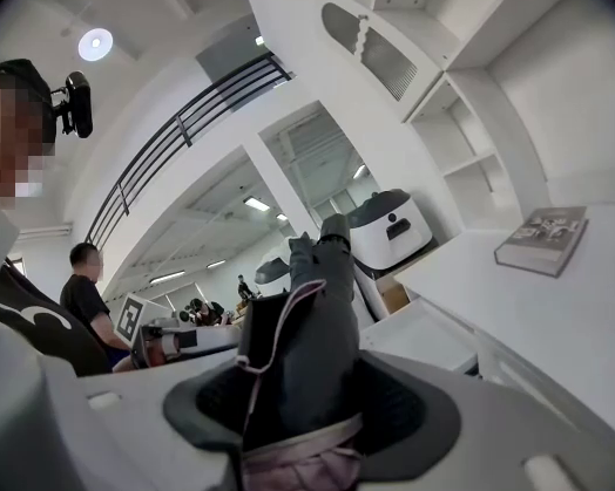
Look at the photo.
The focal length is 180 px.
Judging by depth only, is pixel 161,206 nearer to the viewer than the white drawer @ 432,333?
no
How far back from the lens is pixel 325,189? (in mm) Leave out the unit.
4278
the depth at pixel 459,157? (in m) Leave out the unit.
0.572
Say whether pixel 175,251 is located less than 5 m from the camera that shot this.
yes
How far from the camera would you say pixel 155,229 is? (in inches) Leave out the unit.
81.8
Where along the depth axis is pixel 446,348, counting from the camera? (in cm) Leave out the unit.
40.9
